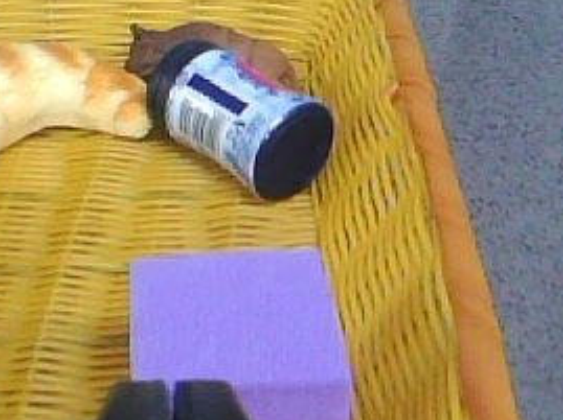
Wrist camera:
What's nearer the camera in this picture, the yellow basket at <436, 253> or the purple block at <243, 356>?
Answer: Going with the purple block.
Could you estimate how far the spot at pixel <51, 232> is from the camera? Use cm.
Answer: Estimated at 43.1 cm.
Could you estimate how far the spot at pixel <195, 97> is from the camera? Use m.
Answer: Depth: 0.446 m.
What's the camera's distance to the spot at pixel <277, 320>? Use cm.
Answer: It's 30.2 cm away.
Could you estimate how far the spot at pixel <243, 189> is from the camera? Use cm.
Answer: It's about 45.7 cm away.
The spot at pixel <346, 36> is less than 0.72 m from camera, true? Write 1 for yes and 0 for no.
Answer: 1
